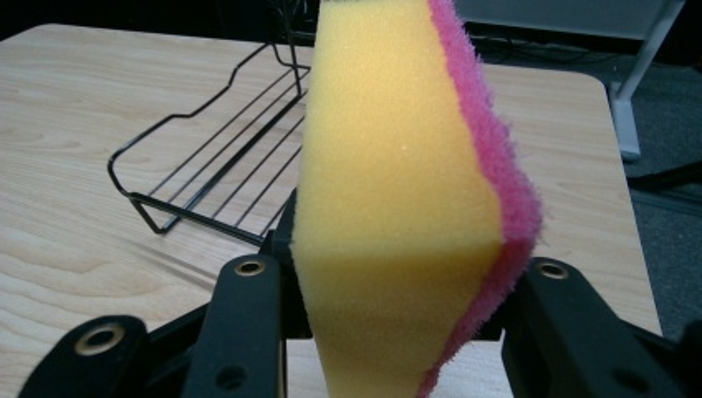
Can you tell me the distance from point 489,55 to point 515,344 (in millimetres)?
1933

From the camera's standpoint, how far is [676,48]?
1.592m

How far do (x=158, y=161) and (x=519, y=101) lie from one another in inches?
13.04

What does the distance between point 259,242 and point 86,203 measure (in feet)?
0.608

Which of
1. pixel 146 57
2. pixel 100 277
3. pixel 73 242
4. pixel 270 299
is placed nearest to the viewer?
pixel 270 299

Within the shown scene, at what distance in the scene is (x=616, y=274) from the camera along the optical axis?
20.9 centimetres

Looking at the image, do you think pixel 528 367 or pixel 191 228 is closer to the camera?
pixel 528 367

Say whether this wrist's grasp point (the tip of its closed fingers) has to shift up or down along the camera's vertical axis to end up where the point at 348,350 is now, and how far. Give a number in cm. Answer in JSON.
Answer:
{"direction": "down", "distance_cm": 1.9}

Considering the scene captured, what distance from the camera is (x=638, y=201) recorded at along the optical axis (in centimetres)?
105.8

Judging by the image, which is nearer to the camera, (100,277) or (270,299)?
(270,299)

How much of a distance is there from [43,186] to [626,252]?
434 mm

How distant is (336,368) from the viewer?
6.7 centimetres

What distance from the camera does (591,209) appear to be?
0.243 m

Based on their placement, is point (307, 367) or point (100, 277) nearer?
point (307, 367)

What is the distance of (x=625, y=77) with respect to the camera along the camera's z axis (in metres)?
1.532

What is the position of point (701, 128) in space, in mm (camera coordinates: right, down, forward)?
(1270, -254, 1297)

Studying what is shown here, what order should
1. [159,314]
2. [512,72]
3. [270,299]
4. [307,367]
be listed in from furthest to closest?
[512,72]
[159,314]
[307,367]
[270,299]

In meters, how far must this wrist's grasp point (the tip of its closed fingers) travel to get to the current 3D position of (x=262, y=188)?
0.185

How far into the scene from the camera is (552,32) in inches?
65.41

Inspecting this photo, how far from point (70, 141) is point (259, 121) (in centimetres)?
18.2

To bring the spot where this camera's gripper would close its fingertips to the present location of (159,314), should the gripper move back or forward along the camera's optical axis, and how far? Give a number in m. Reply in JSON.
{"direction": "forward", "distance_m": 0.098}

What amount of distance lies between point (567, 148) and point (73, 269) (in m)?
0.371

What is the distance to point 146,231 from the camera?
0.255 metres

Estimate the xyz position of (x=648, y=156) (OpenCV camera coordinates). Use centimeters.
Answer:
(100.8, -14.2, 120.8)

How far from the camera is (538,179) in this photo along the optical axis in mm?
264

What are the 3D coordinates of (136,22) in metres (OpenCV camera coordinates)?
(-0.823, -0.678, 1.375)

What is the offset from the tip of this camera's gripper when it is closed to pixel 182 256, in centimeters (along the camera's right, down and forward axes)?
(-12.0, 3.2, 12.6)
